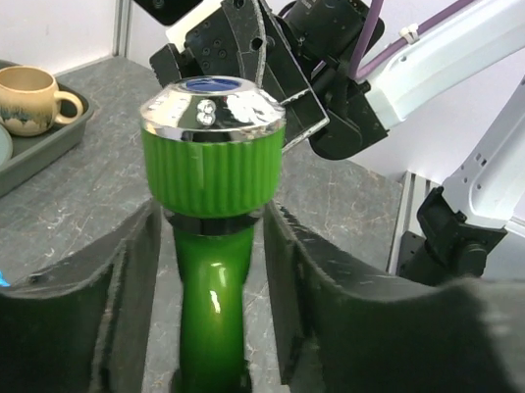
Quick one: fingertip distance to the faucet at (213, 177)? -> Around 61 mm to the faucet at (213, 177).
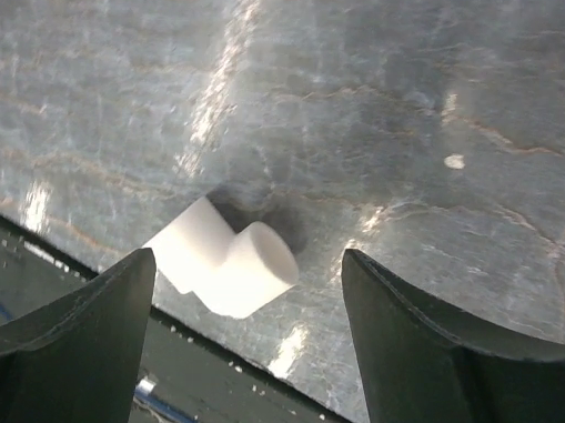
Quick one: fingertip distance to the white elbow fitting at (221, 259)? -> Around 43 mm to the white elbow fitting at (221, 259).
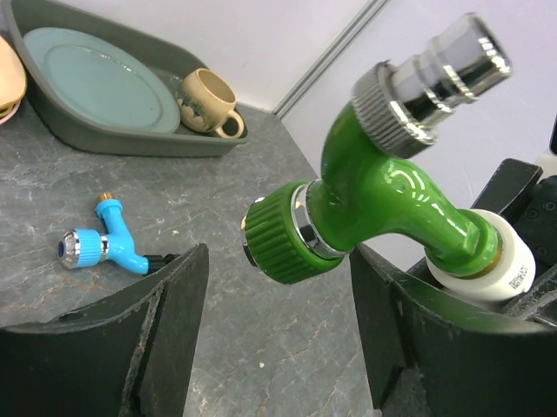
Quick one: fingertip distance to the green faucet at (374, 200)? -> Around 61 mm to the green faucet at (374, 200).
